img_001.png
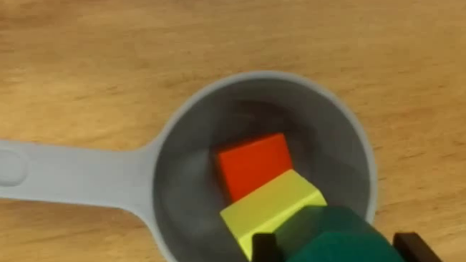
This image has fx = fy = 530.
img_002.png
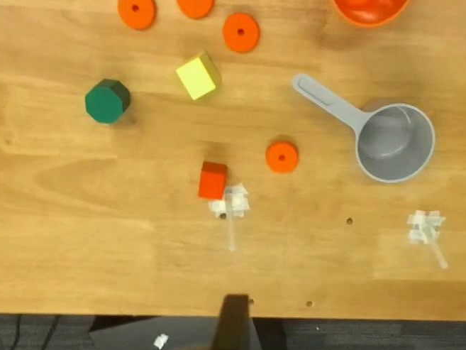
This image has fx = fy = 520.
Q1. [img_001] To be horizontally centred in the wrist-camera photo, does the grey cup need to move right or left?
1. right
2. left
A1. 1.

